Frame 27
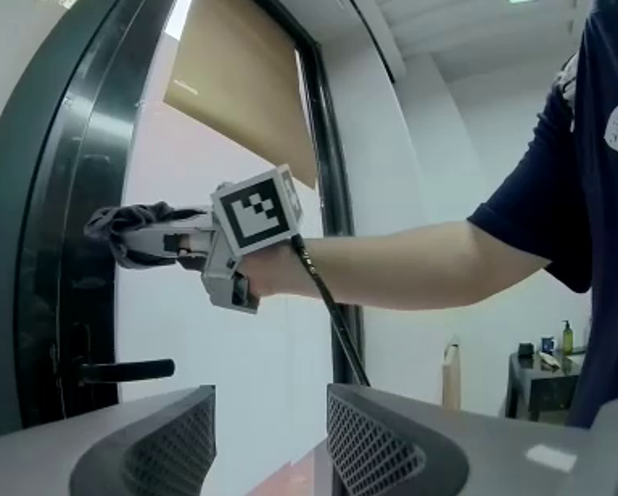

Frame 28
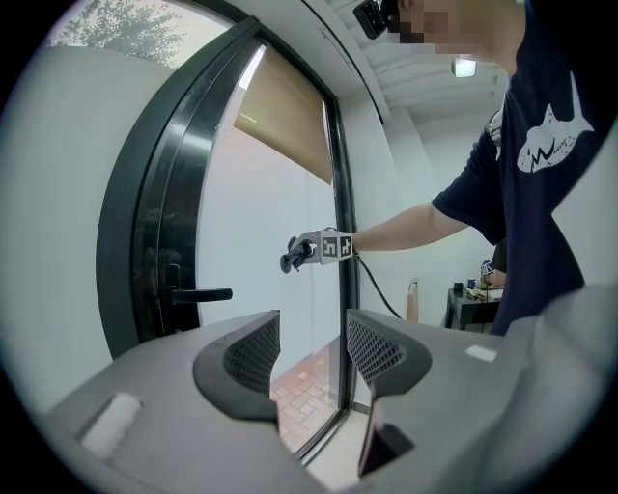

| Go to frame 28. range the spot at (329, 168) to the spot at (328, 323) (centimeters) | 85.4 |
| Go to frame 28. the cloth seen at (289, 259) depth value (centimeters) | 45.7 |
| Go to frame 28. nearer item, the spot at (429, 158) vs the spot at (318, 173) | spot at (318, 173) |
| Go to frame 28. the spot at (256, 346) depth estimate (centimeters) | 7.8 |
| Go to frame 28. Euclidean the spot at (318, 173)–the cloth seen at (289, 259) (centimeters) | 50.6 |
